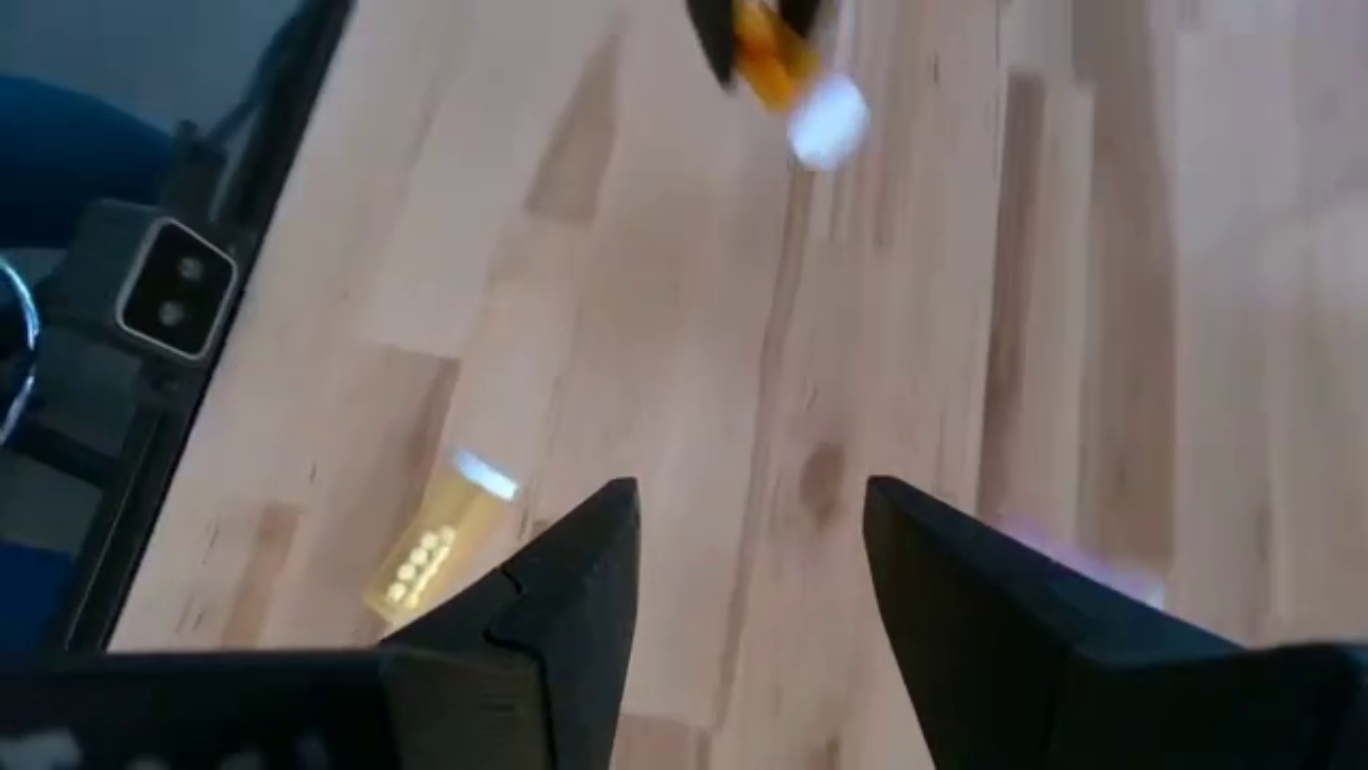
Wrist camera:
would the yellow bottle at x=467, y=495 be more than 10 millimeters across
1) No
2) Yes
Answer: 2
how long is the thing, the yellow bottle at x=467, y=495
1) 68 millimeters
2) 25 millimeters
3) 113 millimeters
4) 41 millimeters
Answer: 1
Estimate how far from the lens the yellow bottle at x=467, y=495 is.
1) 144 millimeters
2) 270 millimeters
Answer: 2
